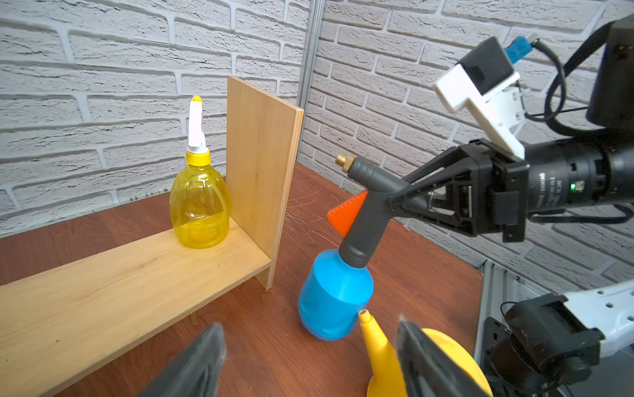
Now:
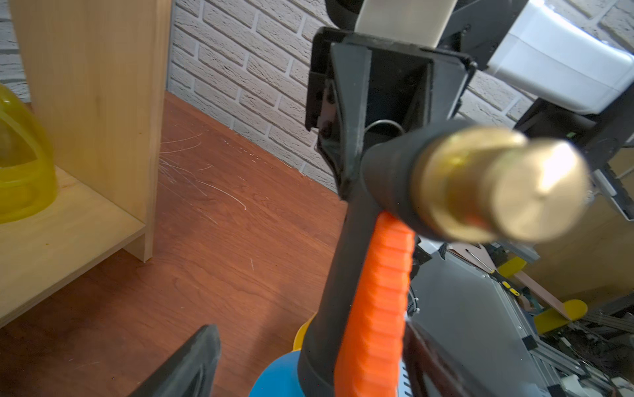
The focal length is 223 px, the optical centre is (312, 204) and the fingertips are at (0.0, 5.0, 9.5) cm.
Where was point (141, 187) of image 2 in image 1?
[272, 232]
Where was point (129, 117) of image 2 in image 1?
[272, 185]
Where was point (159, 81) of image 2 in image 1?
[292, 161]
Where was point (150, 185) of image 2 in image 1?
[278, 231]
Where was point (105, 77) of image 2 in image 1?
[263, 161]
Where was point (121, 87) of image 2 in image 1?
[270, 167]
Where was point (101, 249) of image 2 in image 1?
[244, 273]
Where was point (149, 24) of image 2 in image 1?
[290, 129]
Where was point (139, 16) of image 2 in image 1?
[285, 125]
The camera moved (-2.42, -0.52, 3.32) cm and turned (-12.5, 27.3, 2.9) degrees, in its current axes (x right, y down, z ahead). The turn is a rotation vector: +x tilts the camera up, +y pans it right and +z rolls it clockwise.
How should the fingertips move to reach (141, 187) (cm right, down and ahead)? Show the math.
Match in image 1: (272, 232)
Lens distortion: small
Corrected for the turn = (272, 232) rotated by (12.5, -27.3, -2.9) degrees = (142, 189)
Parallax in y = 189 - 187 = 2 px, too small to triangulate
Estimated depth ≈ 24.6 cm
Right of the camera = (x - centre x) · depth / focal length = (141 - 312) · 24.6 / 223 = -18.9 cm
Down from the camera = (y - centre y) · depth / focal length = (187 - 204) · 24.6 / 223 = -1.9 cm
From the fingertips = (right, down, depth) - fingertips = (-18.9, -1.9, 24.6) - (0.0, 5.0, 9.5) = (-18.9, -6.9, 15.1) cm
If I closed now, would that point be between the fingertips? no
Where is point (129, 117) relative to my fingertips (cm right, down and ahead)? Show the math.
Match in image 1: (272, 185)
Lens distortion: small, but non-square pixels can throw off triangulation
Estimated depth ≈ 20.6 cm
Right of the camera ≈ -16.9 cm
Down from the camera ≈ -7.6 cm
From the fingertips = (right, down, depth) - fingertips = (-16.9, -7.6, 20.6) - (0.0, 5.0, 9.5) = (-16.9, -12.6, 11.1) cm
If I closed now, would that point be between the fingertips? no
